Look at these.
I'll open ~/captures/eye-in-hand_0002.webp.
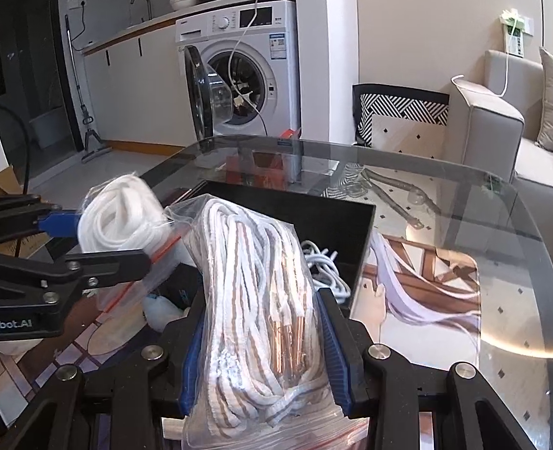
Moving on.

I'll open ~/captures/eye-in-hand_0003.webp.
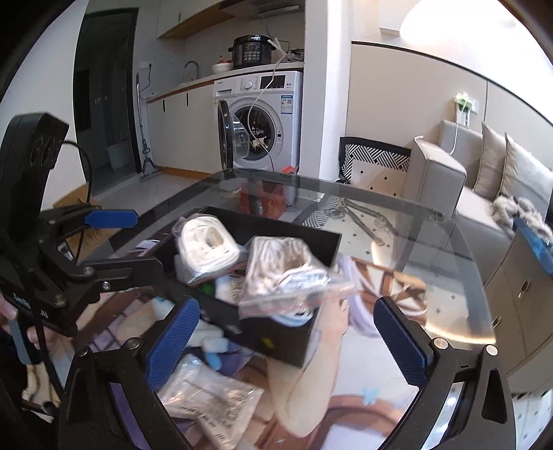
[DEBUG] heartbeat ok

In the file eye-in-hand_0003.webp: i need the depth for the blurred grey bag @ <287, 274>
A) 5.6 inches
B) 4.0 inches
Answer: A
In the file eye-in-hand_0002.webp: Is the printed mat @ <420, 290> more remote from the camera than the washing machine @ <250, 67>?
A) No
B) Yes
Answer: A
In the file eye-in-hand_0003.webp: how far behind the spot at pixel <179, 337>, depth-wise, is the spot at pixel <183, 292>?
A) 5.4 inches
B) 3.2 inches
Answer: B
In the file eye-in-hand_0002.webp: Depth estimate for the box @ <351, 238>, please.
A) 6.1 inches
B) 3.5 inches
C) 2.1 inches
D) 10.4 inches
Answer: D
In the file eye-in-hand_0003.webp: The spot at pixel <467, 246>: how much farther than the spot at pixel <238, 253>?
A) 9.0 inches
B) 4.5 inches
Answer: B
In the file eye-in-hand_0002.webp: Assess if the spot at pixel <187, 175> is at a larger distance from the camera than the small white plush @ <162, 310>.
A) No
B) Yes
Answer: B
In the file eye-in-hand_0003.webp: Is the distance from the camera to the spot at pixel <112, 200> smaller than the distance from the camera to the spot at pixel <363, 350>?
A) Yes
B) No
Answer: B
